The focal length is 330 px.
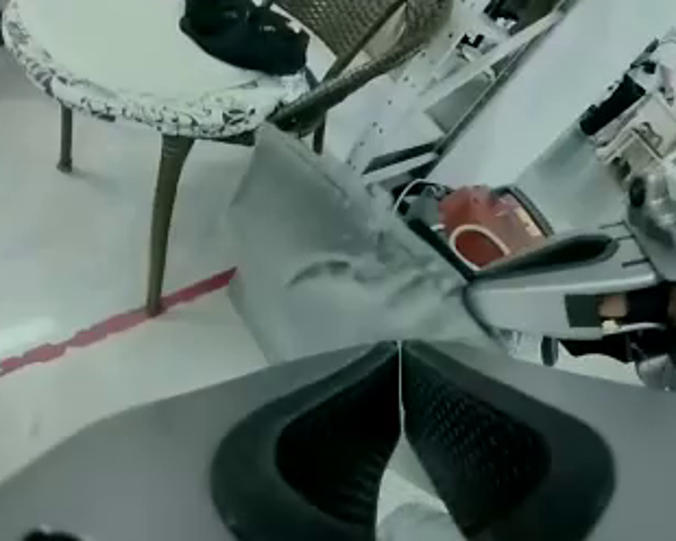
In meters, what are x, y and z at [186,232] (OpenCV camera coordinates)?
(-0.322, -0.070, 0.684)

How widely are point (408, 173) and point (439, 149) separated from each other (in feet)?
0.595

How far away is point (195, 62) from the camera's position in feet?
1.112

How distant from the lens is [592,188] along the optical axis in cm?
195.9

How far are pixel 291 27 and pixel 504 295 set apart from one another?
50.0cm

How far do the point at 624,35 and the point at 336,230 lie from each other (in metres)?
0.975

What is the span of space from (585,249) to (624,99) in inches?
147.69

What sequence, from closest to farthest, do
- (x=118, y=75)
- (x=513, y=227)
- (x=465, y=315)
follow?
(x=465, y=315)
(x=118, y=75)
(x=513, y=227)

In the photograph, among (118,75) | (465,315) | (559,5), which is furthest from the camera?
(559,5)

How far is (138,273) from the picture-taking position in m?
0.600

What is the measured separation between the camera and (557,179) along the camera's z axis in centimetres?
182.5

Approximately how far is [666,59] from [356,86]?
3.953 m

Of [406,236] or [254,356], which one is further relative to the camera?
[254,356]

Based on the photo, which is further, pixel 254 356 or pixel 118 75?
pixel 254 356

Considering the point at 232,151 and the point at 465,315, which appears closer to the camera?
the point at 465,315

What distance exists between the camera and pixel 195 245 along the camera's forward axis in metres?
0.680

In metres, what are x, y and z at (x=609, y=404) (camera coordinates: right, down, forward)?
(0.053, 0.031, 0.055)

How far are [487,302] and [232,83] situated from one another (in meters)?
0.381

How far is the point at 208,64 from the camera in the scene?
35.2cm

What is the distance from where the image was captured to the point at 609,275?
12.7 centimetres

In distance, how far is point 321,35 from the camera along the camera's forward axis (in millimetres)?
505

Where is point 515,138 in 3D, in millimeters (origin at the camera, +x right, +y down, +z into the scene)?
(535, -382, 841)

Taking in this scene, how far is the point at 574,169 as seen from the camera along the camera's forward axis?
6.625 feet
